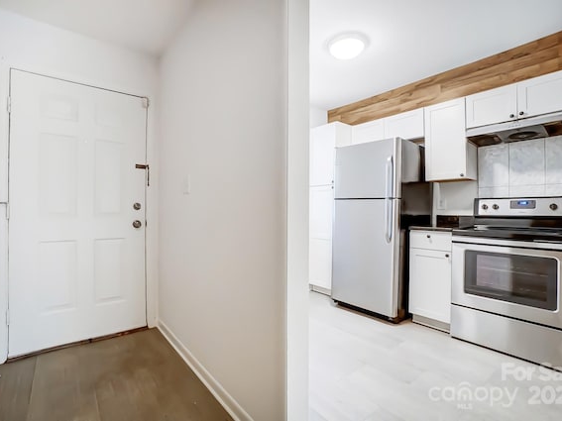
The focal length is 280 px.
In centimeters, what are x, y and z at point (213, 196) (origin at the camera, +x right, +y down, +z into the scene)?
(-40, -8, 169)

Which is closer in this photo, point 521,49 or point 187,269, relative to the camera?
point 187,269

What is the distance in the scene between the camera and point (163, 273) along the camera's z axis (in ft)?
8.41

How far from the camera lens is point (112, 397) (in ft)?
5.39

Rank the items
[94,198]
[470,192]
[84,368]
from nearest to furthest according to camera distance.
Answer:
[84,368] → [94,198] → [470,192]

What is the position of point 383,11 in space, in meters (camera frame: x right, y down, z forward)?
(0.76, -1.48, 2.09)

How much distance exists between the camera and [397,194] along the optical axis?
2728mm

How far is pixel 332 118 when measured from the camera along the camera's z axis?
422 centimetres

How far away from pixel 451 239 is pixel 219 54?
2388 mm

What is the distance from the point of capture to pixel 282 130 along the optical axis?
1.17 metres

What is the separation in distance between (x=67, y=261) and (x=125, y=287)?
0.49m

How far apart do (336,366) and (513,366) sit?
1.28 meters

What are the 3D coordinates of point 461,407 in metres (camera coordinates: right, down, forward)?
(1.01, 1.11, 1.57)

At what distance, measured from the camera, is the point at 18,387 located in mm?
1741

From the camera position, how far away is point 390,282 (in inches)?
107

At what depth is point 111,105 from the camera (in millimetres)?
2463

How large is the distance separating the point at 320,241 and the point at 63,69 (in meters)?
3.08

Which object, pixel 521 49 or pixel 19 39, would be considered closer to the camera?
pixel 19 39

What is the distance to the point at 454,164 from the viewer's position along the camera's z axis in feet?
9.08

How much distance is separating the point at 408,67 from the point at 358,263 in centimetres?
211

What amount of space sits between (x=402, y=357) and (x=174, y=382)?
1617 millimetres

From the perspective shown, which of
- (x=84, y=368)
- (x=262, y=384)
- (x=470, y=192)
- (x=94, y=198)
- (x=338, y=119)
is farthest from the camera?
(x=338, y=119)

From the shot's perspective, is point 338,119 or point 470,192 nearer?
point 470,192
